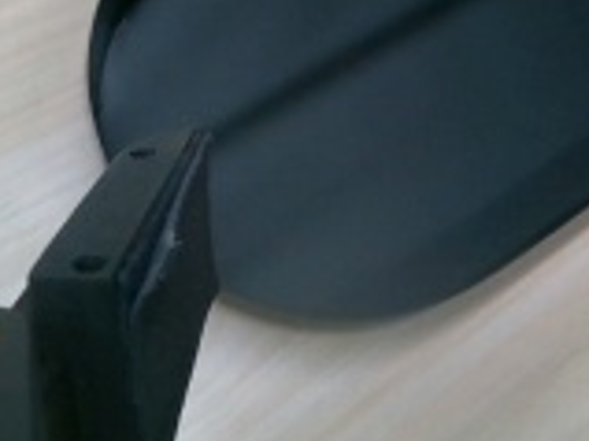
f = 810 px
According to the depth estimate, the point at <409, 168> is 27.0 cm from the camera.
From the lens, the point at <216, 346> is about 24.6 cm away.
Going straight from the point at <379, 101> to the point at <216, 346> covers 9.8 cm.
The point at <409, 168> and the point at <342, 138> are 2.5 cm apart.
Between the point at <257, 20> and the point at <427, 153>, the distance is 7.5 cm.
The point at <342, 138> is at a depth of 26.8 cm.
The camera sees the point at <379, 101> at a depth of 27.4 cm.
